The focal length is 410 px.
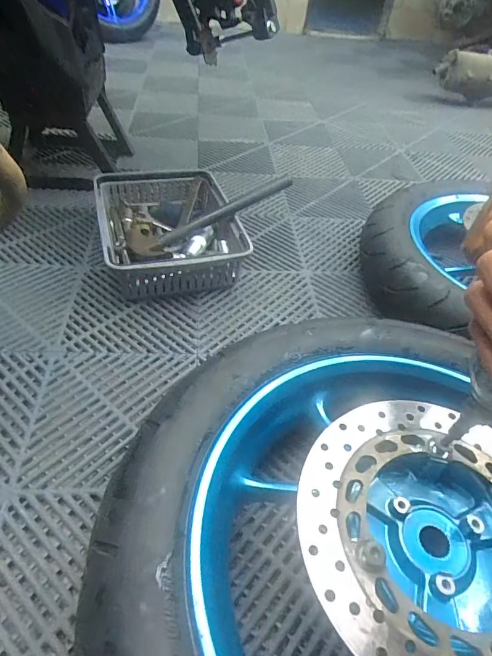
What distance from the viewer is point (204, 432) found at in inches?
14.51

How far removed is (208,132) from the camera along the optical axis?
121.1cm

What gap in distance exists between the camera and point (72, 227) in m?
0.80

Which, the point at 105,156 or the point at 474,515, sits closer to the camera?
the point at 474,515

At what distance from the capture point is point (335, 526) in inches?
11.85

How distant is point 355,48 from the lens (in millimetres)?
2125

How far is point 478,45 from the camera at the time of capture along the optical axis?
6.165 feet

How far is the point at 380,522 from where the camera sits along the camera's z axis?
1.111 ft

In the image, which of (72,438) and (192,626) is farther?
(72,438)

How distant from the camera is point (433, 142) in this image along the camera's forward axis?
4.318ft

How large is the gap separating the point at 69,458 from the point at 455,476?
15.94 inches

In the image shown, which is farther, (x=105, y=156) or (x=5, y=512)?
(x=105, y=156)

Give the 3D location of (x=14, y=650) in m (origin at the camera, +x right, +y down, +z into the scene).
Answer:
(-0.196, 0.272, 0.350)

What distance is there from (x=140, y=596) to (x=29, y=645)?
16.7cm

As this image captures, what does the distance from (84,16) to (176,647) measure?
1.08m

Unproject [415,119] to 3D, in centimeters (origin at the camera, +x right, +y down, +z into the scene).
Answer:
(58.9, -72.2, 143.7)

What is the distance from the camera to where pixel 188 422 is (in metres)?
0.37

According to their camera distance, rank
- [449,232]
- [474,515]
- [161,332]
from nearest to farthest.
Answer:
1. [474,515]
2. [161,332]
3. [449,232]

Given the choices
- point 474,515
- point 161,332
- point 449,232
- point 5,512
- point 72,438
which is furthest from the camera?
point 449,232

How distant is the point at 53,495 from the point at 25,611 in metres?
0.11

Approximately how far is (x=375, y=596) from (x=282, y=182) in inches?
35.98

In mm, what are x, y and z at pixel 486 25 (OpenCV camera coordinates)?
(974, -1224, 1676)

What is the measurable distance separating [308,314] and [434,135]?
1.03 meters
